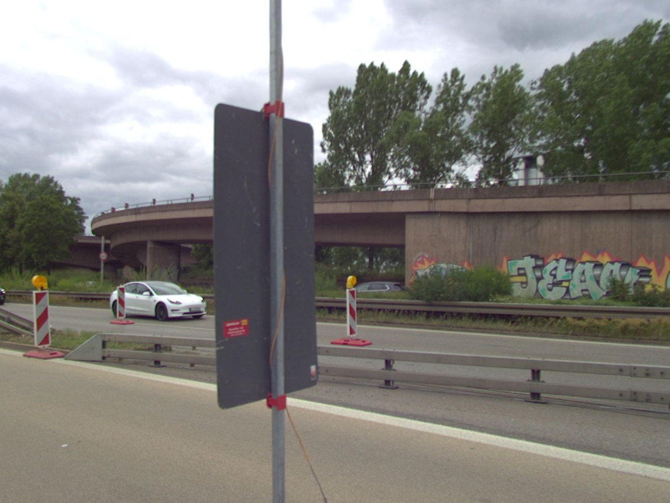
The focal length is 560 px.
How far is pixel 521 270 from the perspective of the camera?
1108 inches

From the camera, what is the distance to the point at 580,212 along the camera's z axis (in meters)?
26.9

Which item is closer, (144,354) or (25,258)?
(144,354)

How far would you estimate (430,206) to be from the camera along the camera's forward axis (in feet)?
101

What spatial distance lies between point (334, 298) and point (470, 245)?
12.6 metres

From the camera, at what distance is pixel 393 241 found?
34.7 m

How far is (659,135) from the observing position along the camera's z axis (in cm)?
4030

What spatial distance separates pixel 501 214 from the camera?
28916 mm

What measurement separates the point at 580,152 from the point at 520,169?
443cm

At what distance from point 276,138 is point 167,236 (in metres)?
50.6

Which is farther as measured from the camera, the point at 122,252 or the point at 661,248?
the point at 122,252

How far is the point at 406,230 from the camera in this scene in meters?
31.9

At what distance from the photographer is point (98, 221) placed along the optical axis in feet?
196

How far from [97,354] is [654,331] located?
1248 centimetres

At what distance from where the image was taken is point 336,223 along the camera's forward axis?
37.3 m

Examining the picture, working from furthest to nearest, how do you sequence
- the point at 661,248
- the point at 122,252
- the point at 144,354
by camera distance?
1. the point at 122,252
2. the point at 661,248
3. the point at 144,354

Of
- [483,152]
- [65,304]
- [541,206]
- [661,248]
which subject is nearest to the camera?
[661,248]

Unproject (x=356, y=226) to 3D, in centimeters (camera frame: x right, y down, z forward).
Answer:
(128, -156, 3645)

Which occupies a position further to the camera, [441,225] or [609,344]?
[441,225]

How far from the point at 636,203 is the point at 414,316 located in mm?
13216

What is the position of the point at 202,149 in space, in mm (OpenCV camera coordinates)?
(-493, -371, 2052)

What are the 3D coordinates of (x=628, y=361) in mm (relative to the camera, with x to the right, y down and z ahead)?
(5028, 1861, 10279)

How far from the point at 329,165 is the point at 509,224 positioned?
26.3 m
